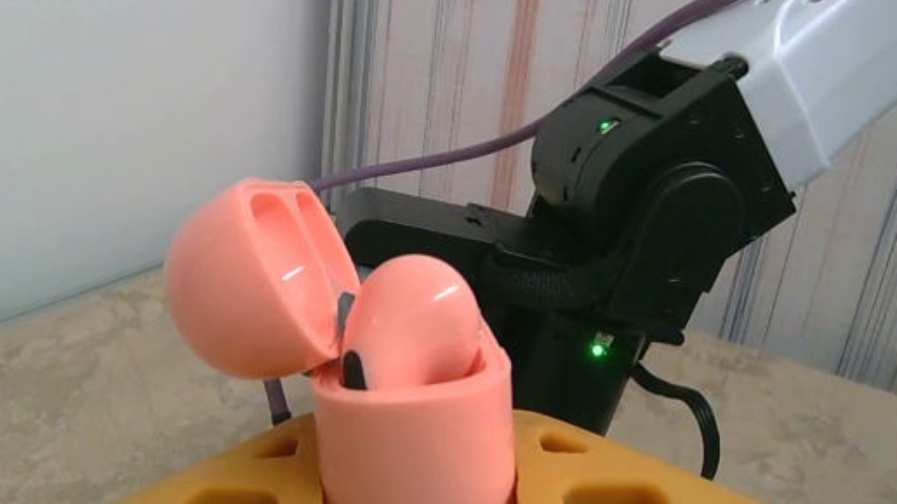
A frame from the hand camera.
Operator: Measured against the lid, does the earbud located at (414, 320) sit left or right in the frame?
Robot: right
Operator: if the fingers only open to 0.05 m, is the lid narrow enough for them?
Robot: yes
